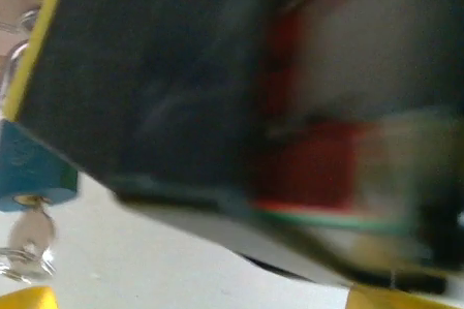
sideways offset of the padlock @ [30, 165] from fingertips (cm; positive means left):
+4
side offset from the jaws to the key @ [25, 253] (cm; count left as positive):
+4
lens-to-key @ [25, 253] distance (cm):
9
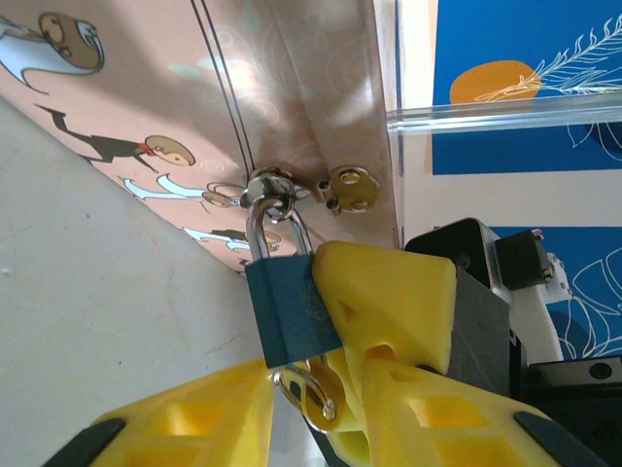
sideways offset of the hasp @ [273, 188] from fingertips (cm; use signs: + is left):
+1
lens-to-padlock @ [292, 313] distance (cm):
9
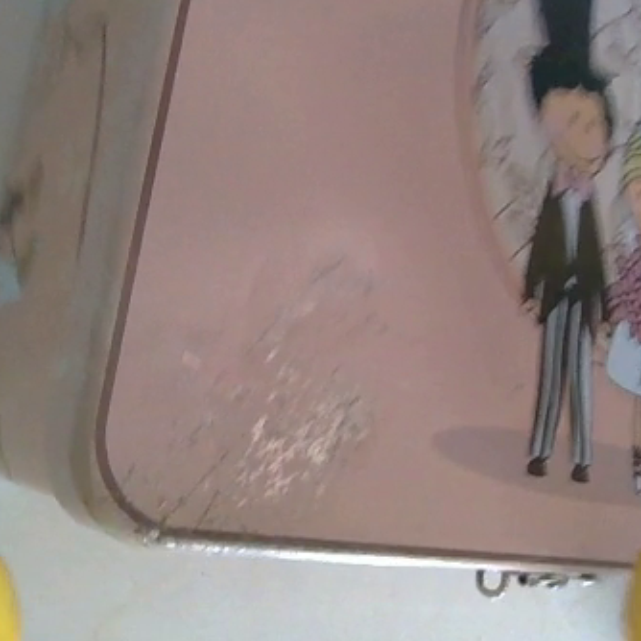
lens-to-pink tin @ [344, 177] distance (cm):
13
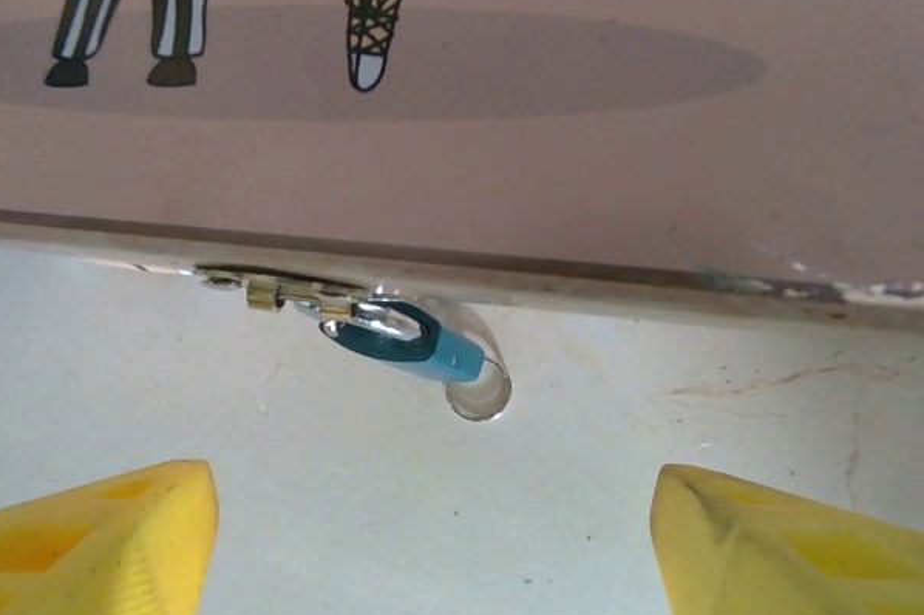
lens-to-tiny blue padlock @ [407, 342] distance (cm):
10
